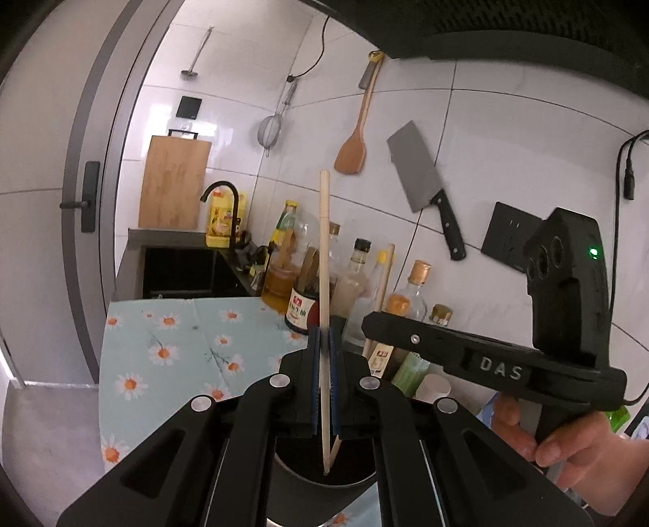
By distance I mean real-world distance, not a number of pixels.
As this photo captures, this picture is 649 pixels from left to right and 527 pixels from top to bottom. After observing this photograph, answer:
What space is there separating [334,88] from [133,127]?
0.735 metres

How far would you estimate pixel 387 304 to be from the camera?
376 millimetres

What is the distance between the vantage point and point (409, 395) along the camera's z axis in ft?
1.267

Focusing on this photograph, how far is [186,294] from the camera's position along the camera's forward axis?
89.0cm

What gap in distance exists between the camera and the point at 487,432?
49 mm

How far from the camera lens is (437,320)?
36.0 cm

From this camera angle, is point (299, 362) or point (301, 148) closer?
point (299, 362)

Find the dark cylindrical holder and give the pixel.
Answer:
(320, 491)

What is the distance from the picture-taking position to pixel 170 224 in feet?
2.751

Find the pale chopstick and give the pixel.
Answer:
(324, 259)

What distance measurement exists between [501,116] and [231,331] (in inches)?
26.54

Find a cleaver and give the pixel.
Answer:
(421, 183)

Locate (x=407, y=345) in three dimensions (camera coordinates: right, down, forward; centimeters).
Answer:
(4.8, 4.4, 13.9)

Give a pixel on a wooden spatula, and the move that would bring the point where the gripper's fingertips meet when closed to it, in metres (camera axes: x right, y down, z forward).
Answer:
(352, 149), offset (0.065, -0.330, 0.426)

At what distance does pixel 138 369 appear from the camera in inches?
12.03

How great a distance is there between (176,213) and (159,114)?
1.332 ft

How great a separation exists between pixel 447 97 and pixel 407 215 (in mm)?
267

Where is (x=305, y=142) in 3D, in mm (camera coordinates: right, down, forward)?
(-67, -414, 731)

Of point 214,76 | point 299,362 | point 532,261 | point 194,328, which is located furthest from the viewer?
point 214,76

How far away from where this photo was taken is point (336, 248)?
0.536 meters

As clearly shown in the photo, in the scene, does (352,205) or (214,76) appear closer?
(352,205)
